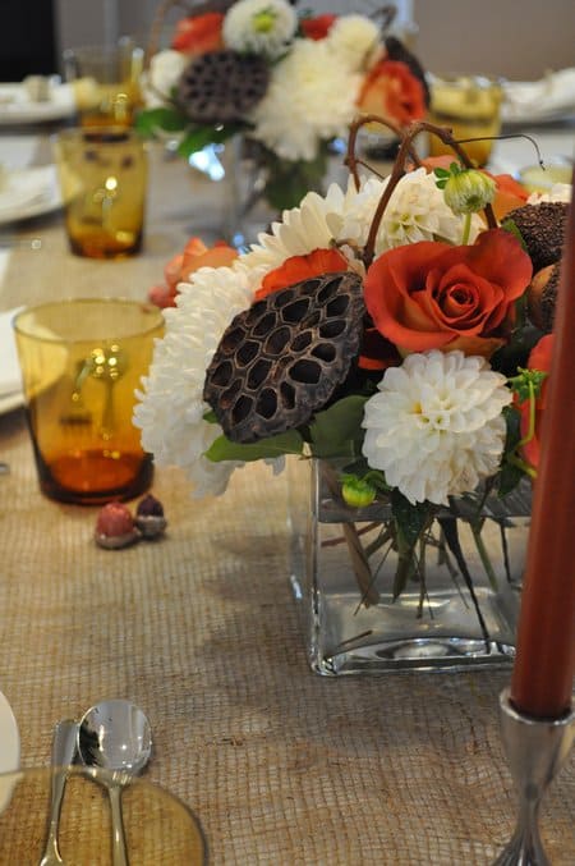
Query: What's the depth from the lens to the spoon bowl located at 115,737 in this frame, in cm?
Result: 80.2
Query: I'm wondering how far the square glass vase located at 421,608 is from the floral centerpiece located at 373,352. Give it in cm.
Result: 14.2
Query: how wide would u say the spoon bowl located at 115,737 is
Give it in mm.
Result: 35
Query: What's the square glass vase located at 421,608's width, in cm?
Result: 11.1
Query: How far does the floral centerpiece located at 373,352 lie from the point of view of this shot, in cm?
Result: 79.1
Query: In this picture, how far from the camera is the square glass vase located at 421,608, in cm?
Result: 86.4
